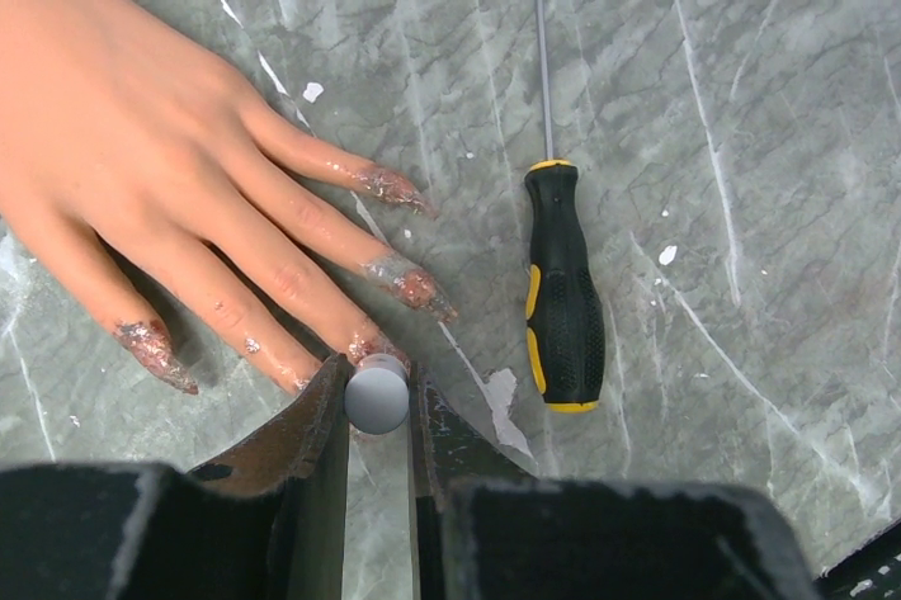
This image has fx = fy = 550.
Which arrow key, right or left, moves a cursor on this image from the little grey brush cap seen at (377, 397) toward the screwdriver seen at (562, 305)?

right

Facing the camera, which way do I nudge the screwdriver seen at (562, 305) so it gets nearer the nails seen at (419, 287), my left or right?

right

